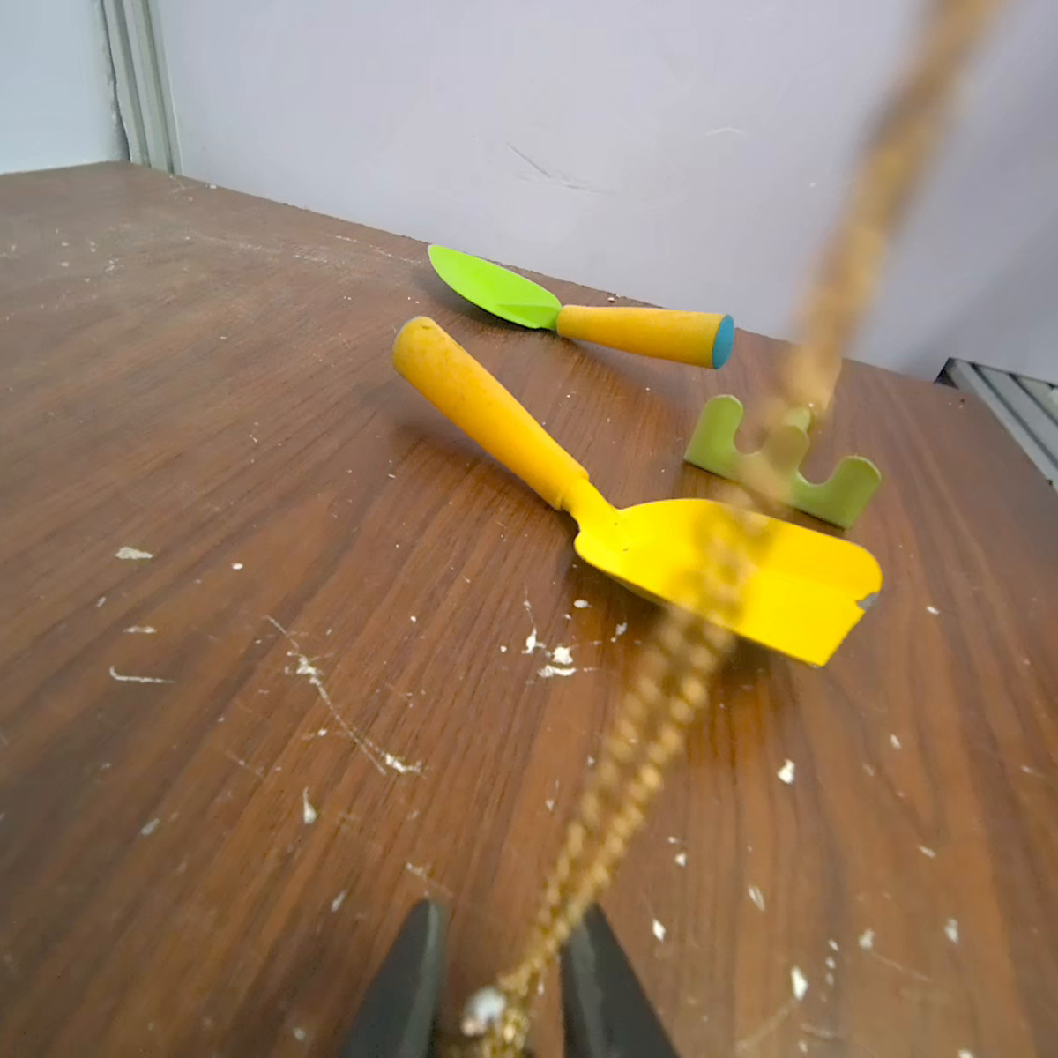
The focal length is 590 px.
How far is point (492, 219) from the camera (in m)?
0.509
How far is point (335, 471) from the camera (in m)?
0.229
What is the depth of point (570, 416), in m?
0.297
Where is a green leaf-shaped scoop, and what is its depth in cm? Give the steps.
Position in the image: (495, 288)
Edges: (440, 276), (731, 346)
Size in the image = √((731 - 440)² + (346 - 276)²) = 299 px
Physical size ≈ 18.5 cm
Depth = focal length · physical size / size in the image = 590 · 18.5 / 299 = 36.5 cm
